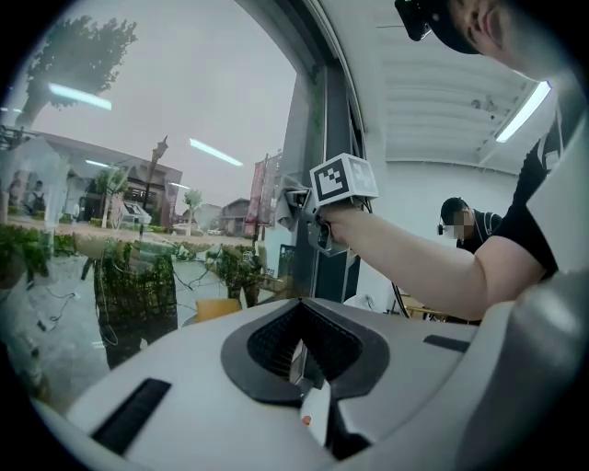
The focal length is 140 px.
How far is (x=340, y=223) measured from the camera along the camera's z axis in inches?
8.65

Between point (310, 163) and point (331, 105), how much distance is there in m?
0.402

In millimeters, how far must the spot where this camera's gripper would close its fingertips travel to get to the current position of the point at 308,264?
481

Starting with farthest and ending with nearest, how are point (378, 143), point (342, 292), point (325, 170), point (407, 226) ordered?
point (407, 226)
point (378, 143)
point (342, 292)
point (325, 170)

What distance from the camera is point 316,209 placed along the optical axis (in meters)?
0.228

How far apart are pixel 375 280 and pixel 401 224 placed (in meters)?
1.316

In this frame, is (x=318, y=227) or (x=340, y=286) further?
(x=340, y=286)

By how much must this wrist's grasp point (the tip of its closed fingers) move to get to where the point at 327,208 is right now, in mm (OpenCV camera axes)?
(42, -94, 116)

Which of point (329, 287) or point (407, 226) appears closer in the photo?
point (329, 287)

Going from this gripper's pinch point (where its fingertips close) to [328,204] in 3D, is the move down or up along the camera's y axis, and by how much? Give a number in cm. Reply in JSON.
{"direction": "up", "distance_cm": 9.9}

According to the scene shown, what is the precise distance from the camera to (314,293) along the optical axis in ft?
1.825

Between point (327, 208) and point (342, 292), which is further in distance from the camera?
point (342, 292)

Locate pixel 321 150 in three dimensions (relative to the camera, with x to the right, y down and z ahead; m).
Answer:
(0.115, -0.389, 0.594)

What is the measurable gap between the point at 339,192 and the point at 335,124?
0.641 m

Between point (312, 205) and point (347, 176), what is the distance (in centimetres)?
7.8

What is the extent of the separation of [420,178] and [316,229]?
108.63 inches

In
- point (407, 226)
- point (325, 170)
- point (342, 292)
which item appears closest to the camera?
point (325, 170)

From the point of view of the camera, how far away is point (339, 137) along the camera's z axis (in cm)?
57.5

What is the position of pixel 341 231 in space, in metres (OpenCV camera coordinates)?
(0.074, -0.002, 0.223)

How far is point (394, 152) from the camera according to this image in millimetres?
1891

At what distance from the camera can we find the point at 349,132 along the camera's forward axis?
1.857 feet

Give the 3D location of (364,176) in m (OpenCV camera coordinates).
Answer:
(0.105, -0.088, 0.194)

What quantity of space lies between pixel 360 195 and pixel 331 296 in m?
0.468

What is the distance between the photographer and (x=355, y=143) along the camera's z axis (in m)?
0.779

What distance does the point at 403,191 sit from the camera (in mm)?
1964

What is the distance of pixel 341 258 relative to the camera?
1.731ft
